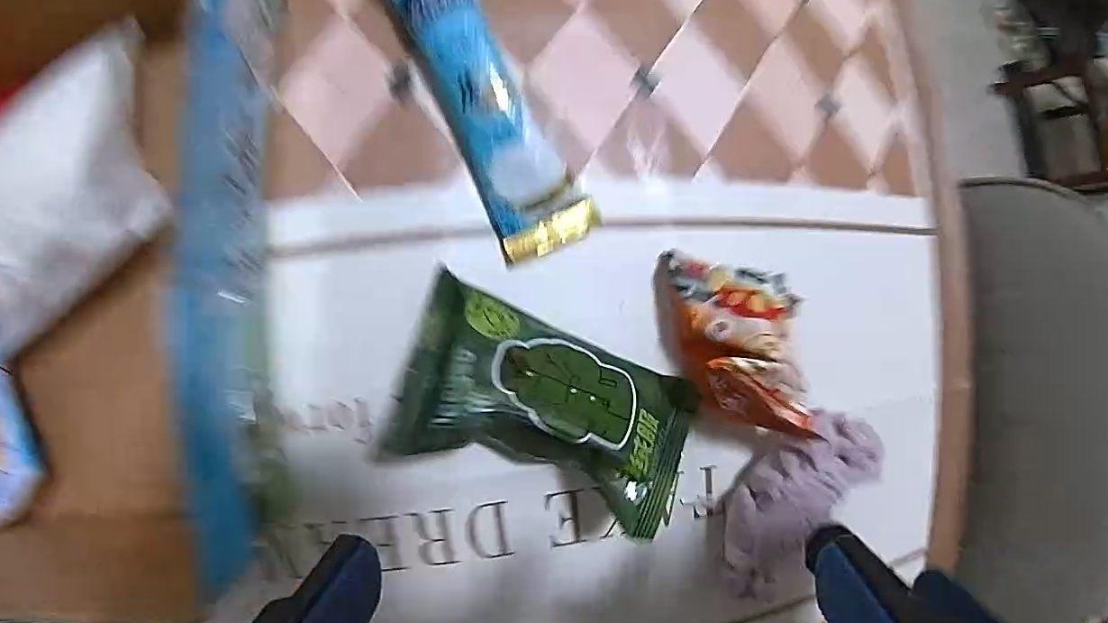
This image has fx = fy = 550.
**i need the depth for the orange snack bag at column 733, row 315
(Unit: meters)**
0.216 m

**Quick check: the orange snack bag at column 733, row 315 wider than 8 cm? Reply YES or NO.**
NO

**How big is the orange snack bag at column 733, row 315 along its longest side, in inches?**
2.6 in

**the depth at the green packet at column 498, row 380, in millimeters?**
187 mm

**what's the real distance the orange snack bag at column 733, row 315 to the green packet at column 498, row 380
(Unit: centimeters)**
9.7 cm

